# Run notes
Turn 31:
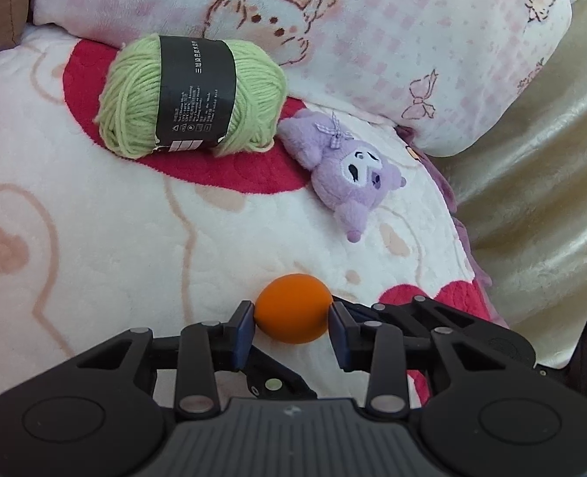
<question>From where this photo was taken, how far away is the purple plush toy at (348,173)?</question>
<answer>It's roughly 0.236 m from the lens.</answer>
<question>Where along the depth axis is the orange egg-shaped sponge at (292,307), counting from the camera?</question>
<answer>Maybe 0.152 m.</answer>
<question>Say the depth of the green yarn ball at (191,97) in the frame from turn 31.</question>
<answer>Somewhere near 0.155 m.</answer>
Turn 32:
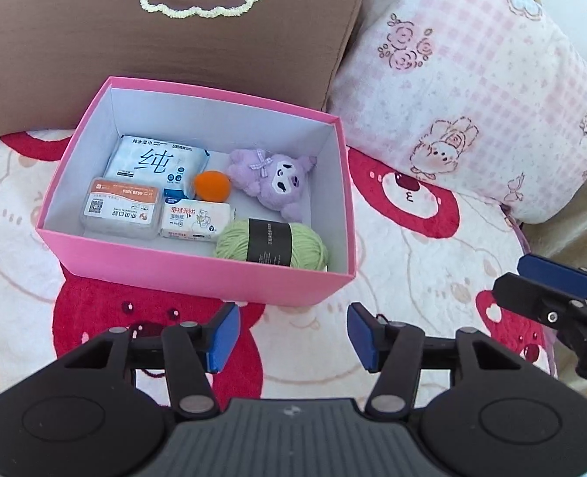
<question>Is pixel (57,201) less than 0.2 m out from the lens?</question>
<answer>No.</answer>
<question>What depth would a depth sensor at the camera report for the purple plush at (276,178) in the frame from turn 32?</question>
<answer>Roughly 0.391 m from the viewpoint.</answer>
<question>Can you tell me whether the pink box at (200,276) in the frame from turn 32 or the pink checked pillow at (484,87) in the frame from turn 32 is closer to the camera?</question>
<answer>The pink box is in front.</answer>
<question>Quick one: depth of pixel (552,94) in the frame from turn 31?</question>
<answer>Looks like 0.438 m.</answer>
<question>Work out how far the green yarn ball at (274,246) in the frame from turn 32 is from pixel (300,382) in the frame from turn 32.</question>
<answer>My estimate is 0.149 m.</answer>
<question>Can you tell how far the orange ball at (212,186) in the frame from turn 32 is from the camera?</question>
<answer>It's 0.366 m away.</answer>
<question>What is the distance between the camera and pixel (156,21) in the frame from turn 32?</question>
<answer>It's about 0.290 m away.</answer>
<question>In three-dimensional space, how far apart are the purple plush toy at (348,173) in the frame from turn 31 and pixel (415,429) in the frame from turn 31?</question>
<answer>About 0.201 m.</answer>
